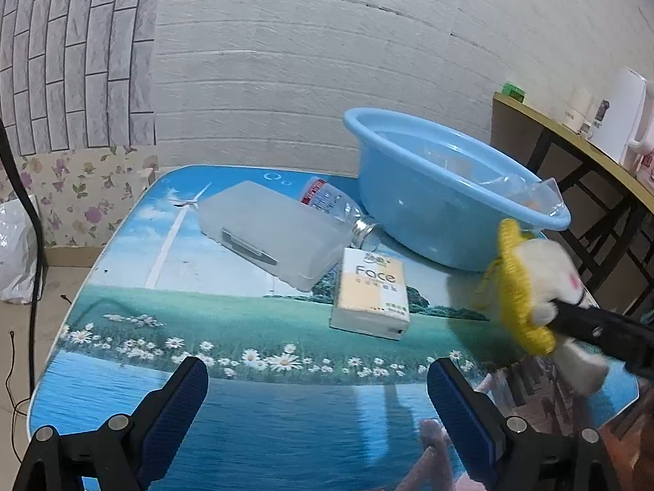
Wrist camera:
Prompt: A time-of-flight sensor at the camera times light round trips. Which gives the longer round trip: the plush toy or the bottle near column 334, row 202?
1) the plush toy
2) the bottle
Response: 2)

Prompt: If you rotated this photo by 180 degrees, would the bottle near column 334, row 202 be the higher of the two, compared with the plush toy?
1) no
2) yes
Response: 1)

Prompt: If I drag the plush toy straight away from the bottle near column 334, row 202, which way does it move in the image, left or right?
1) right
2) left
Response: 1)

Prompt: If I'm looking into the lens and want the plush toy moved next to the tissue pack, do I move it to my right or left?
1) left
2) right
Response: 2)

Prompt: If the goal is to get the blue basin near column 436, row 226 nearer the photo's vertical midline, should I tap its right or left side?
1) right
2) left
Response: 1)

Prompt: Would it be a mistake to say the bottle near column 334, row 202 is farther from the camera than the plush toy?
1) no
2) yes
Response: 1)

